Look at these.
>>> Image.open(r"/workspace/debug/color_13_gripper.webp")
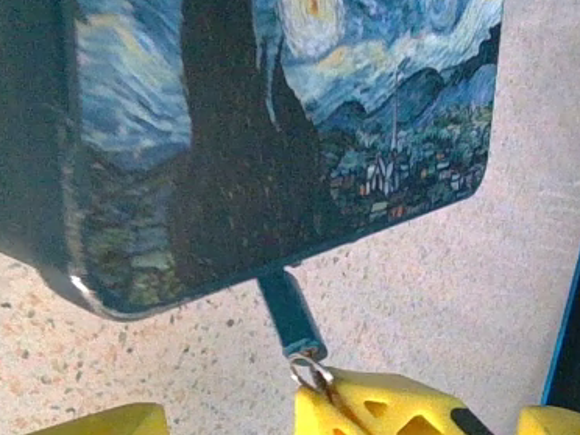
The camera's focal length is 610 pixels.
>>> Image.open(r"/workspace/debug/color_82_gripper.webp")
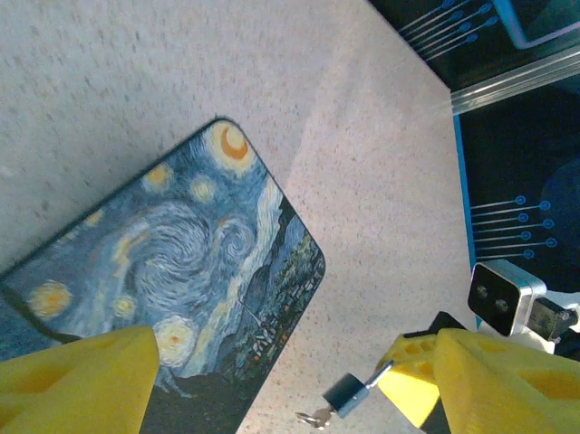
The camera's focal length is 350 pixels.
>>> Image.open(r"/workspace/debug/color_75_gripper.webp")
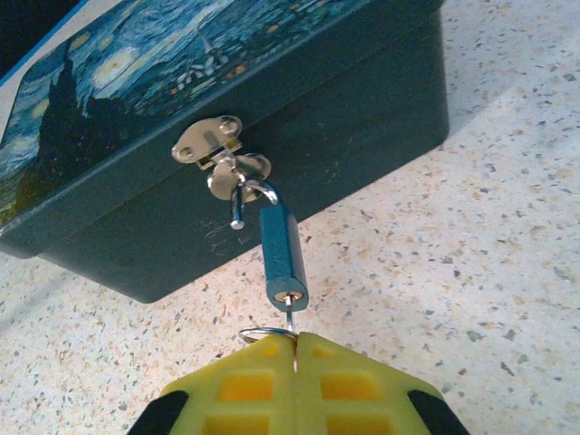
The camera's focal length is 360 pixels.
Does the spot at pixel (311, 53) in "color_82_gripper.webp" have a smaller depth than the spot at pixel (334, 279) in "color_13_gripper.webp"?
no
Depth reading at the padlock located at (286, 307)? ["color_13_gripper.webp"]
0.167 metres
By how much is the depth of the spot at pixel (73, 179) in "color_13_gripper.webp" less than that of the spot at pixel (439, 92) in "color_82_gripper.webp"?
0.633 metres
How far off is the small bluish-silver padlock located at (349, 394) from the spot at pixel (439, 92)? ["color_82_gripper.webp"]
0.692 metres
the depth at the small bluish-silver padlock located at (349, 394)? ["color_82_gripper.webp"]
0.222 metres
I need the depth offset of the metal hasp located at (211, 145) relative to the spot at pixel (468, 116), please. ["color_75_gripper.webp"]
-0.045 metres
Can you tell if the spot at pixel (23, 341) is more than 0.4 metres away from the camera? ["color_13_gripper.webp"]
no
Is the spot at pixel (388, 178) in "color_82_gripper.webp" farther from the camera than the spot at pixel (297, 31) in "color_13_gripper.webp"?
yes
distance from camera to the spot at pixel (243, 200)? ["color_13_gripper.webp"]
0.132 metres
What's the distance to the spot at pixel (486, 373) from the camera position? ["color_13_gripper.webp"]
0.504 metres
